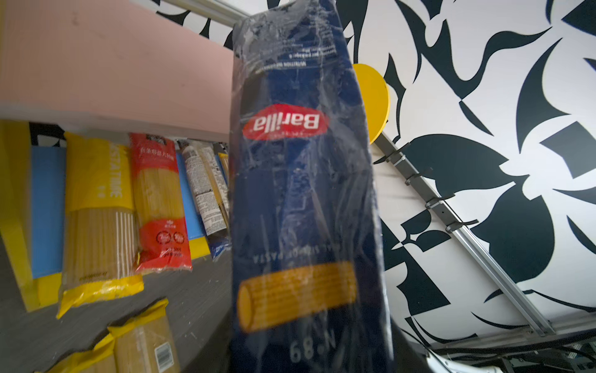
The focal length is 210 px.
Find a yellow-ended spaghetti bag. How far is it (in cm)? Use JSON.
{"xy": [100, 227], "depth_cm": 30.4}
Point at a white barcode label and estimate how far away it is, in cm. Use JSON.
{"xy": [164, 358], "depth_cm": 37.9}
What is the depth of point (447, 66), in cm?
48.0
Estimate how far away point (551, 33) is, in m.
0.40
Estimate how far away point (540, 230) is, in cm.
47.6
